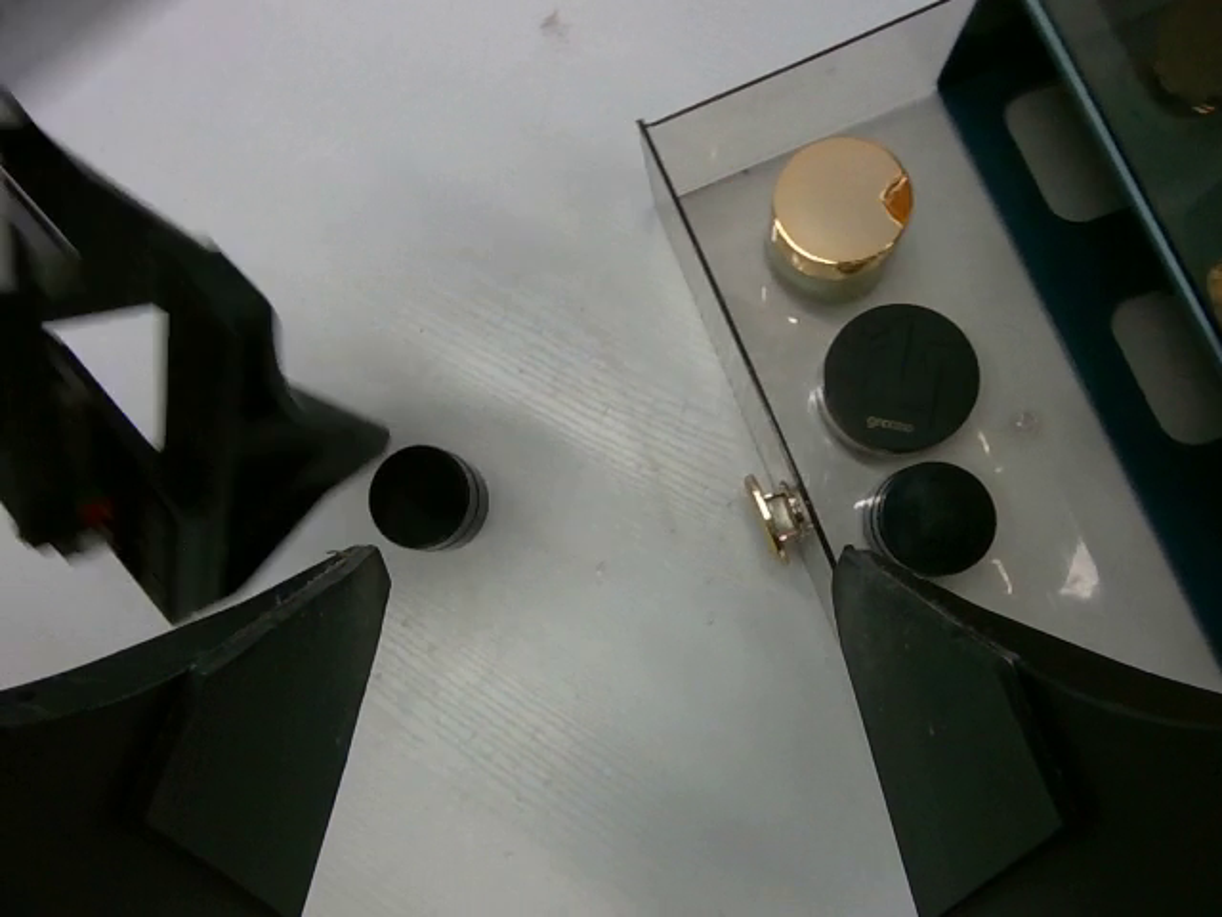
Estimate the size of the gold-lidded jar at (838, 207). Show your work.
Physical span ~ 6.3 cm
Edges: (796, 286), (873, 144)
Span in the image = sqrt((873 - 796)**2 + (286 - 144)**2) = 162 px
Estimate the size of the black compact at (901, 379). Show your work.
Physical span ~ 6.1 cm
Edges: (823, 379), (978, 379)
Span in the image = 978 - 823 = 155 px
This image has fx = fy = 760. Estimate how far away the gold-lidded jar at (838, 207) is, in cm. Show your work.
Depth = focal length * physical span / span in the image = 760 * 6.3 / 162 = 29.6 cm
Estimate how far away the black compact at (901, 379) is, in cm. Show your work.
Depth = focal length * physical span / span in the image = 760 * 6.1 / 155 = 29.9 cm
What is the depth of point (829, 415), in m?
0.317
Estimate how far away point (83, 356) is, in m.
0.380
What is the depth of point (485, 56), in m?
0.382
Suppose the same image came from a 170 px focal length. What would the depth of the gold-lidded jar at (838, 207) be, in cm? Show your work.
Depth = focal length * physical span / span in the image = 170 * 6.3 / 162 = 6.6 cm
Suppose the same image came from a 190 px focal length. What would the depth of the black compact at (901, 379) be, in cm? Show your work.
Depth = focal length * physical span / span in the image = 190 * 6.1 / 155 = 7.5 cm
